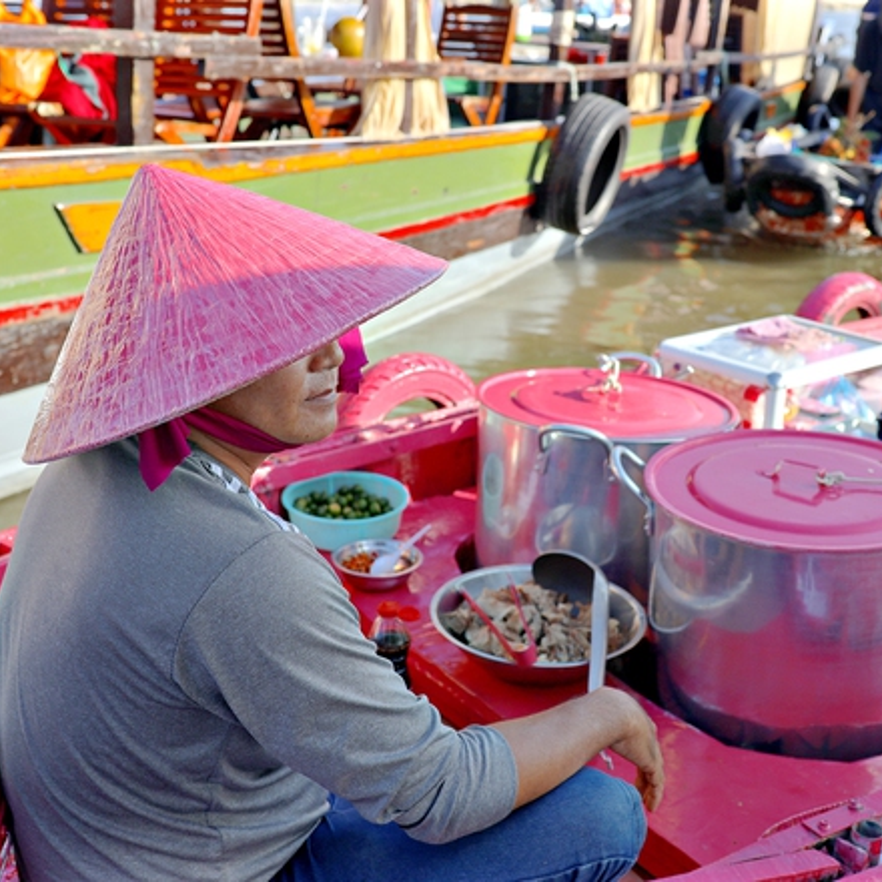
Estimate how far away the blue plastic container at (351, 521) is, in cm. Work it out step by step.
Endpoints: (289, 521), (410, 495)
True size ≈ 33.4 cm
Size in the image = √((410 - 289)² + (521 - 495)²) = 124 px
Focal length ≈ 1210 px
Distance from the camera = focal length · true size / size in the image = 1210 · 33.4 / 124 = 325.9 cm
